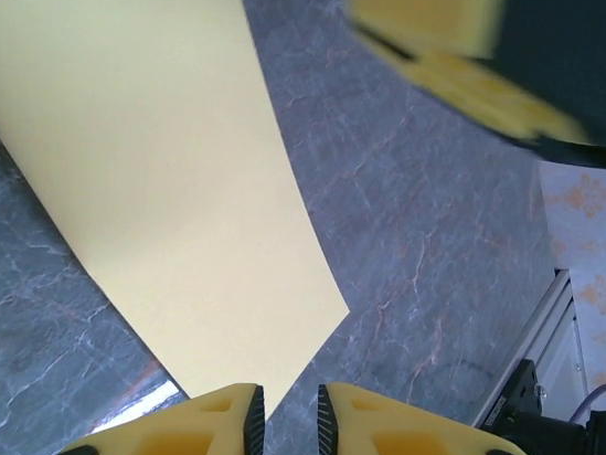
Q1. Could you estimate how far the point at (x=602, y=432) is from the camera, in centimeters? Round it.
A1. 34 cm.

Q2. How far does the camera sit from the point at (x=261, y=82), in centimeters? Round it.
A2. 22 cm.

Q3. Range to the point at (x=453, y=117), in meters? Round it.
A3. 0.38 m.

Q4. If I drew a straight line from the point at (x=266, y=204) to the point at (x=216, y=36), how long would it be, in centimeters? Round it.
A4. 8 cm.

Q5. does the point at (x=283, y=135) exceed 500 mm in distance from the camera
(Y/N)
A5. N.

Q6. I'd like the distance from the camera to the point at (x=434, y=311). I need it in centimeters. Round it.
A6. 34 cm.

